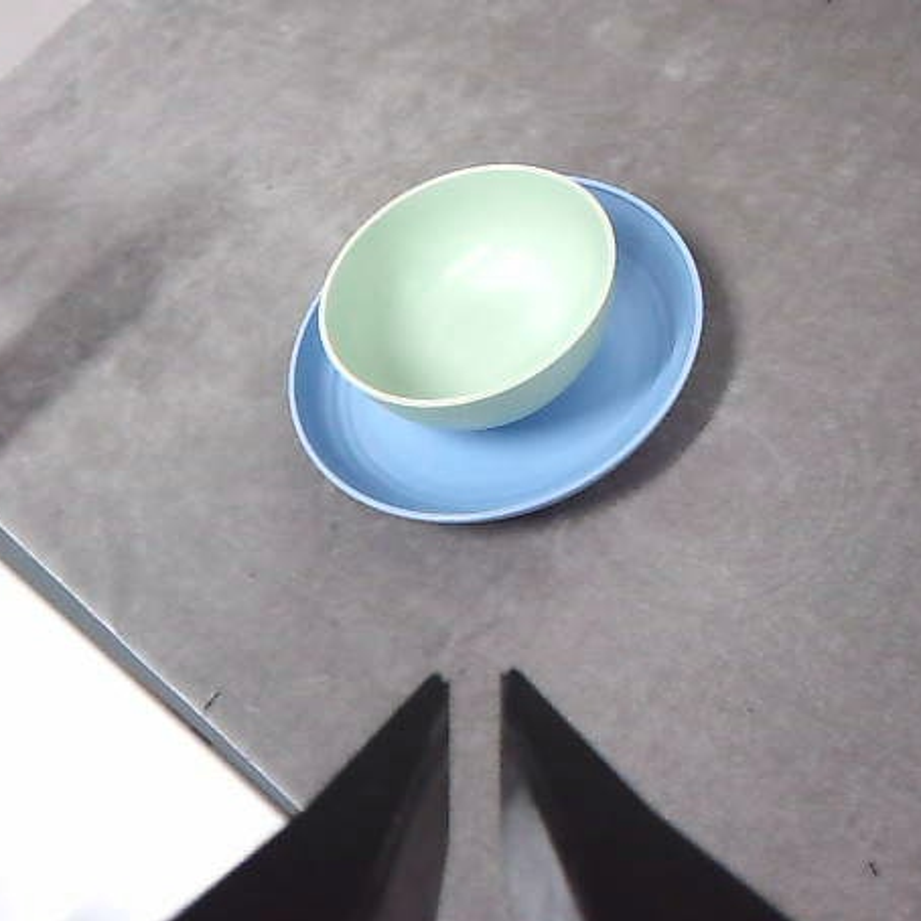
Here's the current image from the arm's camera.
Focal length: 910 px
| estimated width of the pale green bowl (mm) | 129 |
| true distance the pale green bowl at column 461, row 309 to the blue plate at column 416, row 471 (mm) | 90 |
